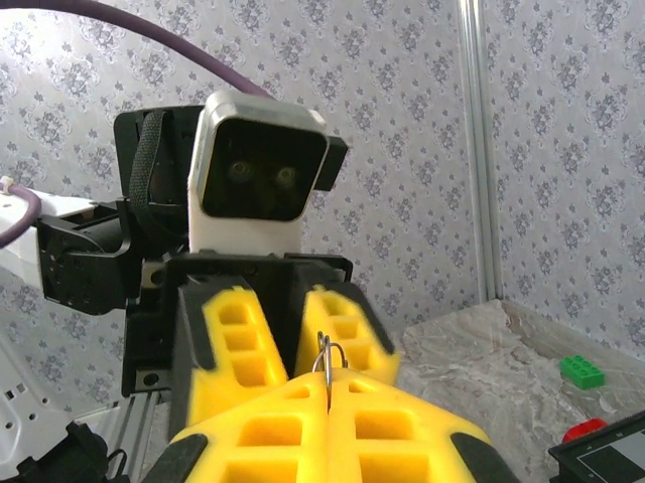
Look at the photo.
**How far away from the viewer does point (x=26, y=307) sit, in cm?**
64.6 cm.

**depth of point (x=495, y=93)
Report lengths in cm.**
75.9 cm.

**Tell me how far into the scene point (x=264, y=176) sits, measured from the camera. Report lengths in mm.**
151 mm.

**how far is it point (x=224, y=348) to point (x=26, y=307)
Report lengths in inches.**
28.0 in.

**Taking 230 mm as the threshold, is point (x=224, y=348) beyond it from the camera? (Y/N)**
N.

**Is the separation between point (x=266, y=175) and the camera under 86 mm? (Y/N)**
N.

